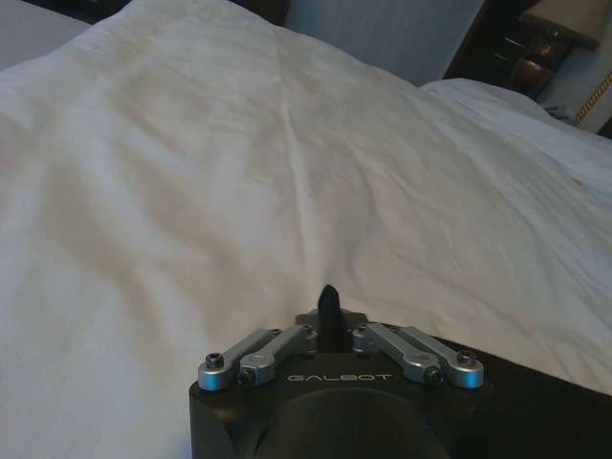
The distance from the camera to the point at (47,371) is 0.153m.
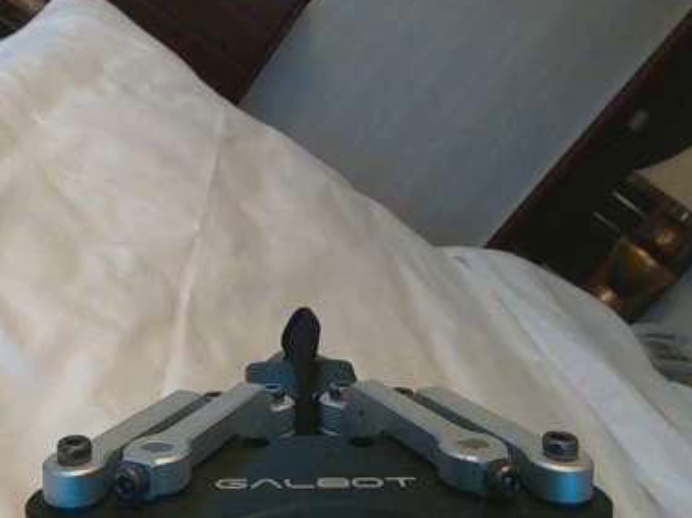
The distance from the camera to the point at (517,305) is 1.545m.
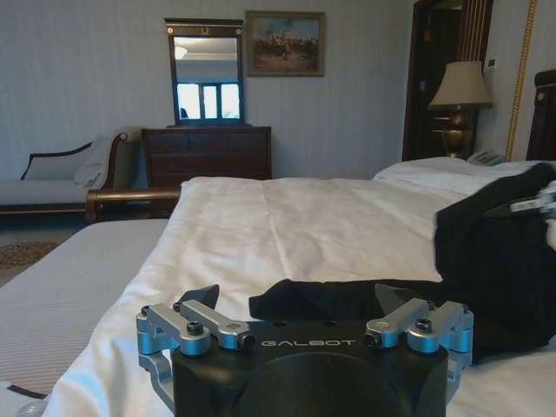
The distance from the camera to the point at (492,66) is 2.532m.
